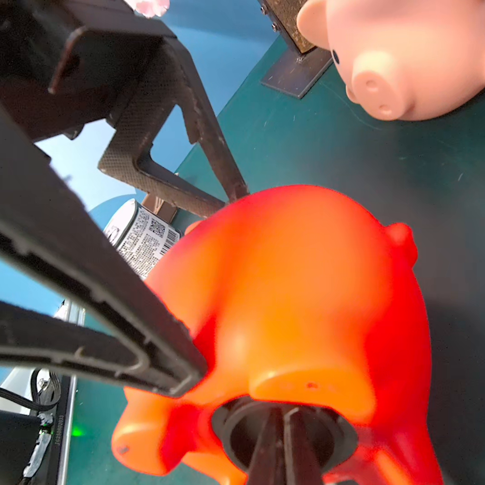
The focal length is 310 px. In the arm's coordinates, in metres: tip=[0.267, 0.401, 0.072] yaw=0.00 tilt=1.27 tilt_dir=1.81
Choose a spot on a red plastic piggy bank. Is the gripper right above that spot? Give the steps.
Red plastic piggy bank: at (289, 286)
Where the gripper would land: (277, 431)
Gap right in the picture ≈ 0.025 m
Gap up in the picture ≈ 0.025 m
Picture right, in the arm's axes = (cos(yaw), sin(yaw)) = (cos(0.00), sin(0.00)) = (1.000, 0.000)
Picture up, in the arm's axes = (-sin(yaw), cos(yaw)) = (0.000, 1.000)
Move = gap right * picture right + gap up * picture up = 0.025 * (1.000, 0.000) + 0.025 * (0.000, 1.000) = (0.025, 0.025) m
Goal = tip + move = (0.267, 0.401) + (0.025, 0.025) = (0.292, 0.426) m
Length of the move = sqrt(0.025^2 + 0.025^2) = 0.035 m
Lined up (within 0.02 m)? 0.035 >= 0.02, so no
